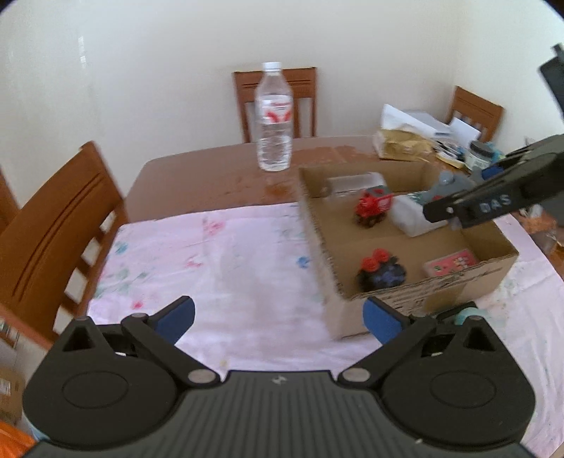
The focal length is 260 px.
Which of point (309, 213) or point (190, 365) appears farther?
point (309, 213)

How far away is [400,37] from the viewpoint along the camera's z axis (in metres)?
0.974

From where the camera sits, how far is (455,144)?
61.4 centimetres

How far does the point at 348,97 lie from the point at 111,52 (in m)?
1.217

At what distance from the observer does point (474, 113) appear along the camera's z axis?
1024 mm

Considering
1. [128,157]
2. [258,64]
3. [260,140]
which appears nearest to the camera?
[260,140]

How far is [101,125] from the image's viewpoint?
1029mm

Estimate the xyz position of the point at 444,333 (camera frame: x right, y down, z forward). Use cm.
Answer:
(6.1, 3.6, 7.9)

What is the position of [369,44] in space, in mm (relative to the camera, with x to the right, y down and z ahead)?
(453, -971, 1001)

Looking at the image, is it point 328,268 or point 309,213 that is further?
point 309,213

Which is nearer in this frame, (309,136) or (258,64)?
(258,64)

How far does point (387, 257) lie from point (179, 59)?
3.952ft

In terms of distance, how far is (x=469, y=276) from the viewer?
0.704 feet

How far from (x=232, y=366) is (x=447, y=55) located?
1788 millimetres

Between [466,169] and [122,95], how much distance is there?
141.2 cm

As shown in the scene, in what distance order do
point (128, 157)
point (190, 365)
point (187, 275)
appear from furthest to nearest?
point (128, 157) > point (187, 275) > point (190, 365)

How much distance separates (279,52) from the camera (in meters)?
0.998

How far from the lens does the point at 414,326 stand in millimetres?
82

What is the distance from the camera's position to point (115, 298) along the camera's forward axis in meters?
0.288

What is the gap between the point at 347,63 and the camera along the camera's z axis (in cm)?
106.7

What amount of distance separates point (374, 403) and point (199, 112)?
1.313 m

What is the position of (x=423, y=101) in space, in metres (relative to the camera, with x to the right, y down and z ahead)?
(0.860, -0.805, 1.236)

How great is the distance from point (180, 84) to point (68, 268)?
101.9 centimetres
